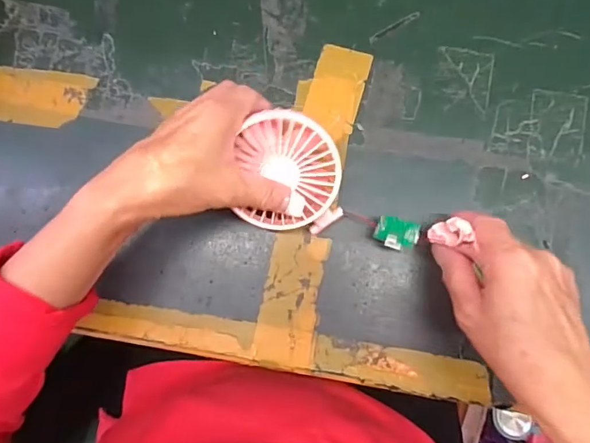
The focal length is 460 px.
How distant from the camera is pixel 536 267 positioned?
276 millimetres

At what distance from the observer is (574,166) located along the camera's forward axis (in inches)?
14.89

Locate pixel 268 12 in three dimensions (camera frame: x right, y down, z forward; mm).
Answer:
(-23, -186, 390)

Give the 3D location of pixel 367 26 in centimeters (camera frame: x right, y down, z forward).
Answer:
(6.3, -17.2, 38.9)

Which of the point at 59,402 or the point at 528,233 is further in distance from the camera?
the point at 59,402

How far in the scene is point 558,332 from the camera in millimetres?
265

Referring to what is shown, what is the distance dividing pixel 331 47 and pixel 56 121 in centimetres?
24.3

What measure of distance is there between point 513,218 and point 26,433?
60.5 cm

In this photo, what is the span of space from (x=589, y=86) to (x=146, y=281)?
1.324 feet

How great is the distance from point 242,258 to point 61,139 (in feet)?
0.603

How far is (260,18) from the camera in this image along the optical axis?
1.281 ft

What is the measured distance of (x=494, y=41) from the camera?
38.7 cm

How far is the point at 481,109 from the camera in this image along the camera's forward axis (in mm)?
384

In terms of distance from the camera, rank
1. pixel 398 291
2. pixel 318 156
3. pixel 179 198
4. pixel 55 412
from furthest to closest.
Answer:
1. pixel 55 412
2. pixel 398 291
3. pixel 318 156
4. pixel 179 198

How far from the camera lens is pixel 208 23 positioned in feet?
1.280

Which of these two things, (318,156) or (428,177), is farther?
(428,177)

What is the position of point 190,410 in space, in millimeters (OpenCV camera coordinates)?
(-86, 152, 387)

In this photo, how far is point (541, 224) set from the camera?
14.76 inches

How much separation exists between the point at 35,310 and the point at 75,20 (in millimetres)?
264

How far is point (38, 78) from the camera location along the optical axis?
1.256 feet

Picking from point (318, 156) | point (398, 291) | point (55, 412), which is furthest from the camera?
point (55, 412)

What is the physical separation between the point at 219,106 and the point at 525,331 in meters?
0.227
